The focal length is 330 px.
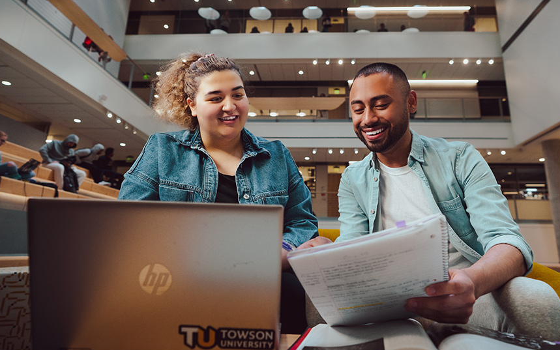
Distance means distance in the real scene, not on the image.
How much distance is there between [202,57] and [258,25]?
9994 millimetres

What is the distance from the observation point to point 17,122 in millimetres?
8591

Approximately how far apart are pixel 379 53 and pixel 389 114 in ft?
30.9

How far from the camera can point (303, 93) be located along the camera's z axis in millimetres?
10811

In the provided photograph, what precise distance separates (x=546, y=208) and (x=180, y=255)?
34.7ft

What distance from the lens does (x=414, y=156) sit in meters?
1.37

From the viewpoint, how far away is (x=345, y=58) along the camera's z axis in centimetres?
989

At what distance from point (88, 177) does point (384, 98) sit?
8.52 metres

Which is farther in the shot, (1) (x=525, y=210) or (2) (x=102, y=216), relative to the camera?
(1) (x=525, y=210)

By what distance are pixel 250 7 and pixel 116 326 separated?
13617mm

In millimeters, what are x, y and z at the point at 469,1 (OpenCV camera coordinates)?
(6687, -6124, 11166)

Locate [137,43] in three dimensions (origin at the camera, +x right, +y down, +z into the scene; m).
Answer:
(-4.39, -4.08, 10.57)

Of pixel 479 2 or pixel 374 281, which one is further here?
pixel 479 2

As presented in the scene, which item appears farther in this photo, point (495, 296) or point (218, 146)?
point (218, 146)

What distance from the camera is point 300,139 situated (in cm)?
1000

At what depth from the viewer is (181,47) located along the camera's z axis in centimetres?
1041

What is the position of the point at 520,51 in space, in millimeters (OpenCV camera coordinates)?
(6220, -3184, 8077)

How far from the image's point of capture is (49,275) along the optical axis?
21.6 inches

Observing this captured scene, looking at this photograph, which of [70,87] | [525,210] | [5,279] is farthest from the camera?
[525,210]

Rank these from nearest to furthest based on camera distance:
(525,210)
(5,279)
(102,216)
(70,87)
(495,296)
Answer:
(102,216), (495,296), (5,279), (70,87), (525,210)

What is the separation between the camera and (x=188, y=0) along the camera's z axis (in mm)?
12138

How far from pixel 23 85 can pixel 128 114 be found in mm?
2112

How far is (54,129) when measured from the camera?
9.70 m
